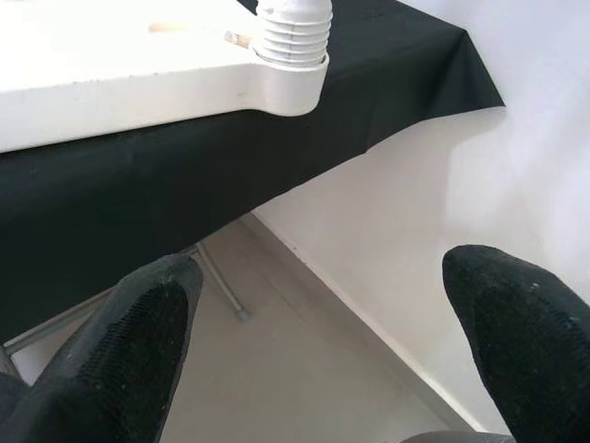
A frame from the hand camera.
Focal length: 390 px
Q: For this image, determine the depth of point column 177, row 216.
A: The depth is 28.9 cm.
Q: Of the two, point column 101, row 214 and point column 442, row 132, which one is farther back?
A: Point column 442, row 132 is the more distant one.
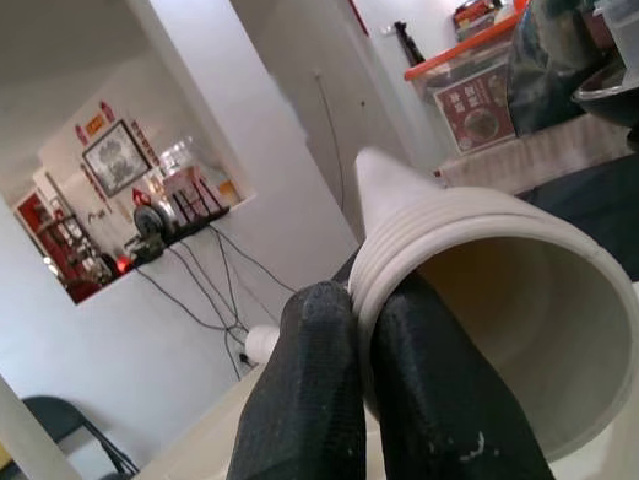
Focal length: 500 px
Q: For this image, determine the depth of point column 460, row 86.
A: The depth is 125.3 cm.
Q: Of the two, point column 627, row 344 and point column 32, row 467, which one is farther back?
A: Point column 32, row 467 is the more distant one.
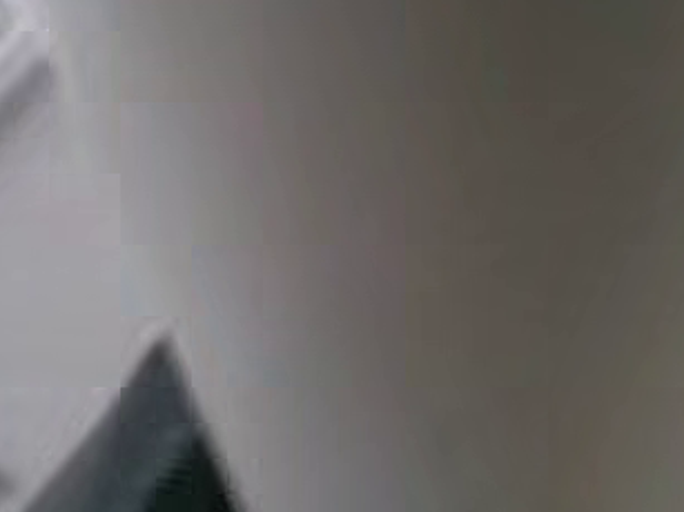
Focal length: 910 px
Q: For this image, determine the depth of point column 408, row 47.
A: The depth is 4.3 cm.
